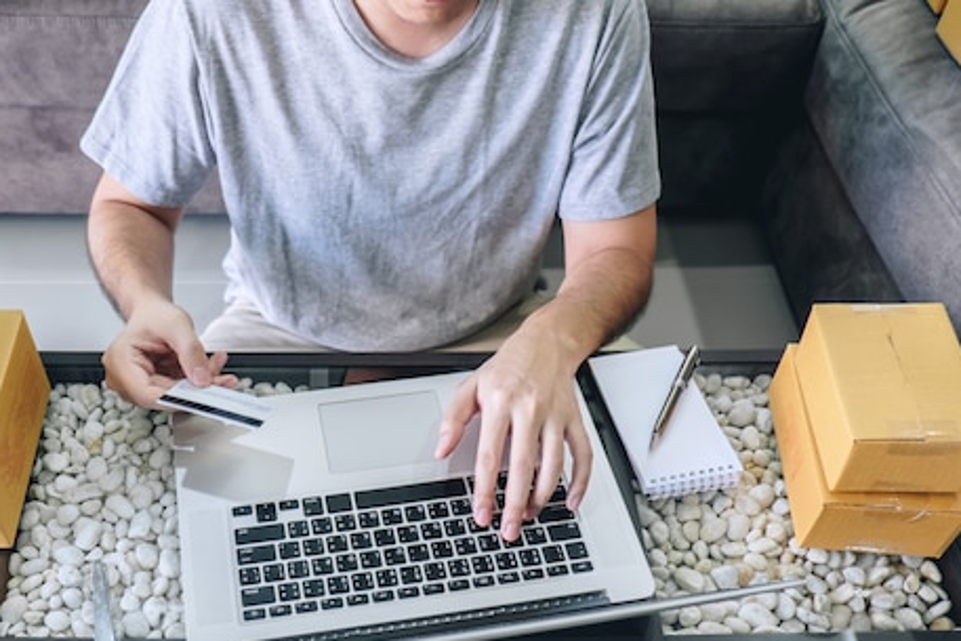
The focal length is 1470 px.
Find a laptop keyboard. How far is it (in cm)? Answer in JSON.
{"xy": [392, 547], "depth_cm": 113.7}
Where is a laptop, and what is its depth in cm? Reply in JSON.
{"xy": [375, 536], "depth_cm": 114.4}
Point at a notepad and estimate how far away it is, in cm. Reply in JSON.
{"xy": [682, 436], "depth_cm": 123.0}
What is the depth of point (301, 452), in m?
1.199
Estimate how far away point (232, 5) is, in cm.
121.2
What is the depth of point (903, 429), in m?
1.132
